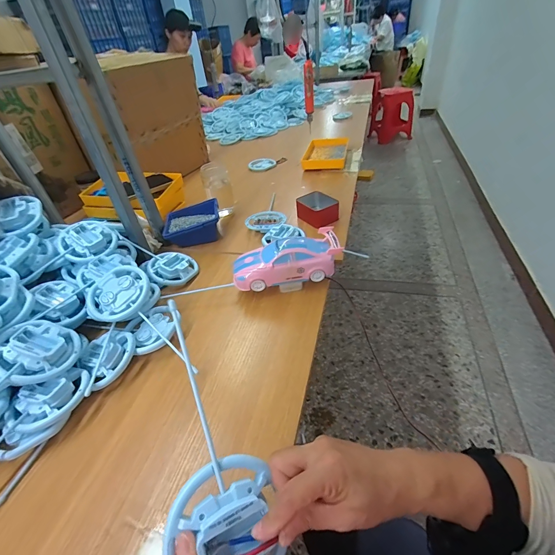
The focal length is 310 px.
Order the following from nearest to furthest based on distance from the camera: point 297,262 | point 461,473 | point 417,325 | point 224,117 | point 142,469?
point 461,473
point 142,469
point 297,262
point 417,325
point 224,117

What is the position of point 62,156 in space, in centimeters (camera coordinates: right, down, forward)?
(-66.0, -37.0, 93.6)

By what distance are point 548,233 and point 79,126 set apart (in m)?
1.469

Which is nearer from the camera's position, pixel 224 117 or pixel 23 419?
pixel 23 419

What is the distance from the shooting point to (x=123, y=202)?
2.094ft

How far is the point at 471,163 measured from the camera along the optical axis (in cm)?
186.0

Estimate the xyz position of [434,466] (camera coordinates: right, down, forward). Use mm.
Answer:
(137, 165, 267)

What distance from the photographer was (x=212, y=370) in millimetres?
485

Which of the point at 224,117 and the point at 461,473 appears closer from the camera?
the point at 461,473

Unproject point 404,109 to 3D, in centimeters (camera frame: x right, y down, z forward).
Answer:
(100.6, -133.0, 242.5)

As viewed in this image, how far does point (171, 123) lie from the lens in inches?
40.21

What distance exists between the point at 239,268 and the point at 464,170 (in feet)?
6.672

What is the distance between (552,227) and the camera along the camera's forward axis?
108.8 centimetres

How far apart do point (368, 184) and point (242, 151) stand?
129.1 cm

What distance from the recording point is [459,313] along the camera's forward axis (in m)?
1.405

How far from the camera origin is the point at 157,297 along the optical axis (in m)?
0.603

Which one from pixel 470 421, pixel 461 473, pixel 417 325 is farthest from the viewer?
pixel 417 325

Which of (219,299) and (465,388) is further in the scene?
(465,388)

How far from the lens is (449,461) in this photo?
10.82 inches

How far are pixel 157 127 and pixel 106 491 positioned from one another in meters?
0.975

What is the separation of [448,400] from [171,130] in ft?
4.564

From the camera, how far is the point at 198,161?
1173mm

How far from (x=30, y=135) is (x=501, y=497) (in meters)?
1.204
